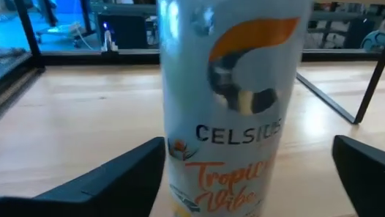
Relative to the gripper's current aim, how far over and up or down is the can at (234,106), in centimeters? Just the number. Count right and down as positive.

-0.8, -2.9

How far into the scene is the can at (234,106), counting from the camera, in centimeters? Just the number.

7.7

